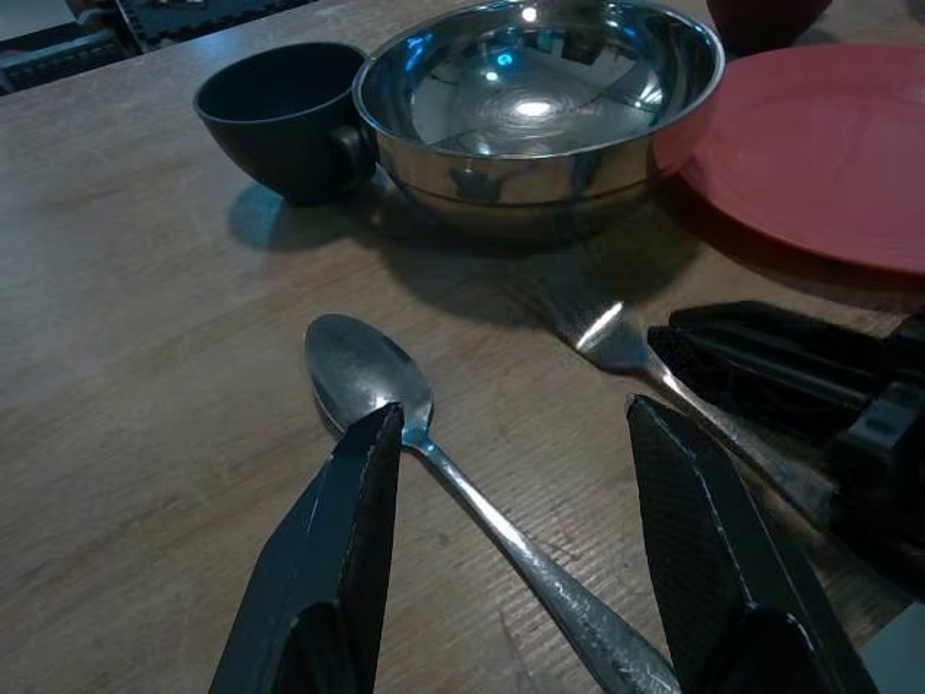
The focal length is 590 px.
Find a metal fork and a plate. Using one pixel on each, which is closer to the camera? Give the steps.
Metal fork: pixel (573, 297), depth ~ 26.6 cm
Plate: pixel (811, 152), depth ~ 31.0 cm
Compare the depths: 26.6 < 31.0
Closer: metal fork
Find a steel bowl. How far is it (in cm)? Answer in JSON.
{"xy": [522, 116], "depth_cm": 33.1}
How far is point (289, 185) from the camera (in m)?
0.32
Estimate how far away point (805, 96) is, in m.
0.34
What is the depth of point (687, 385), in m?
0.22
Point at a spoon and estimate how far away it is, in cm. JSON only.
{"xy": [362, 372], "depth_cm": 23.1}
